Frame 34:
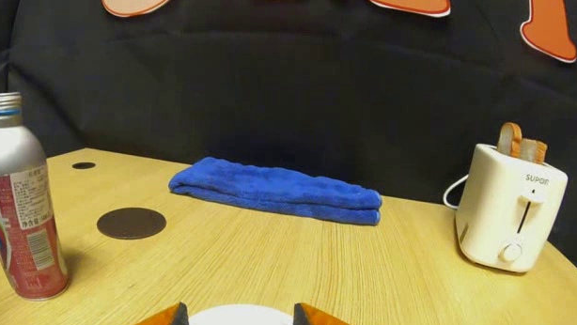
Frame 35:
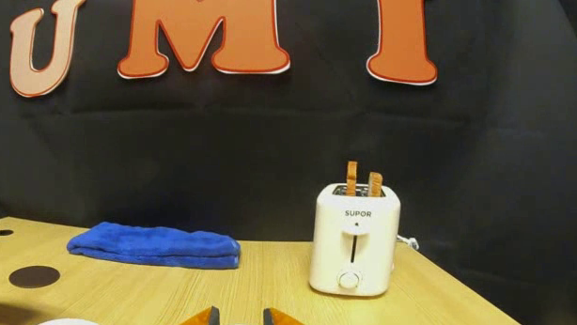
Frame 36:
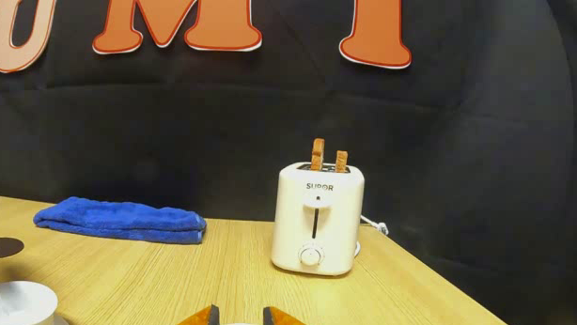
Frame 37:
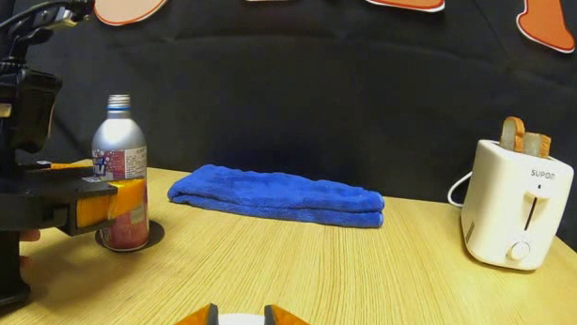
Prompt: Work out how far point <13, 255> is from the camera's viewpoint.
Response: ~173 mm

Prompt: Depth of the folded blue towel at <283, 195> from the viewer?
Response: ~516 mm

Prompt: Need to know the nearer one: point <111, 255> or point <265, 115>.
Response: point <111, 255>

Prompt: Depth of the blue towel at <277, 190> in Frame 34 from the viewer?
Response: ~526 mm

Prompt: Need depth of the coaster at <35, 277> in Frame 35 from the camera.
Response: ~354 mm

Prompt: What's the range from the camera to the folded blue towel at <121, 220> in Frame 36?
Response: ~516 mm

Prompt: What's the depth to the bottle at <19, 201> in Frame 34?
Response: ~158 mm

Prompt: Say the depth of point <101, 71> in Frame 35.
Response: ~587 mm

